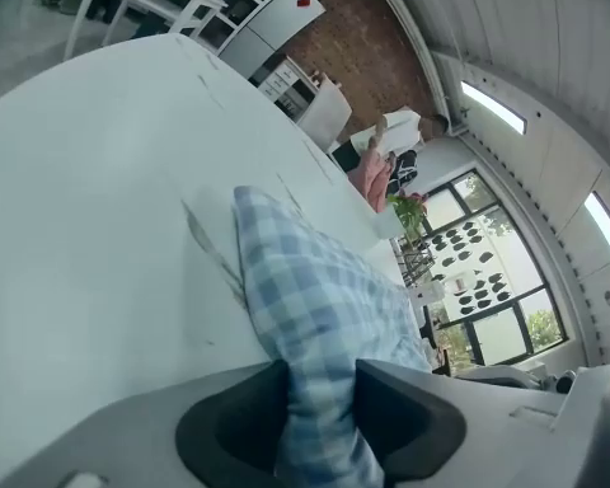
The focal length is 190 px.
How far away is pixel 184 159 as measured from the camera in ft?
0.380

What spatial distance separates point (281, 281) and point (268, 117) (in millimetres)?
282

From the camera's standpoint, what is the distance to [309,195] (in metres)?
0.250

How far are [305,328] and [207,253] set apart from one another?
0.065 metres

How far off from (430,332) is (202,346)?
101.9 centimetres

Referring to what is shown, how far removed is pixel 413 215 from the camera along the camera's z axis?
0.427 metres

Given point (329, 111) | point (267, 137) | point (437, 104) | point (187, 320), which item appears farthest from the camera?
point (437, 104)

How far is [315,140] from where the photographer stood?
122.2 cm

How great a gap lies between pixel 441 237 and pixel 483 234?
31.30 inches

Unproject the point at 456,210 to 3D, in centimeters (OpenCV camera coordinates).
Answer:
(298.1, -74.0, 318.1)

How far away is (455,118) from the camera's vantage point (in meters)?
3.136

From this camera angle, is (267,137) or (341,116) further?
(341,116)

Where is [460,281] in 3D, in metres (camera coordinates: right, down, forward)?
(2.282, 0.502, 2.286)

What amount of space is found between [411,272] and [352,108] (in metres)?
3.220

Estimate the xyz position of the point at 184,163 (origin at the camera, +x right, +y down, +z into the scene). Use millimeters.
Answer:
(-80, -55, 114)

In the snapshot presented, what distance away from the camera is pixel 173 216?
9.0cm

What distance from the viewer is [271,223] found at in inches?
4.33

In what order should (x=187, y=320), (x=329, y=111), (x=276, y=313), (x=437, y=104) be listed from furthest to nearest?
(x=437, y=104) → (x=329, y=111) → (x=276, y=313) → (x=187, y=320)

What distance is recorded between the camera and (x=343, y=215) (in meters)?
0.322

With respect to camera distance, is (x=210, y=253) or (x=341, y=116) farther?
(x=341, y=116)

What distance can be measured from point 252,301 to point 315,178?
0.252 meters

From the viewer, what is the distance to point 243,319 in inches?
3.59

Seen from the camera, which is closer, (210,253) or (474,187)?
(210,253)
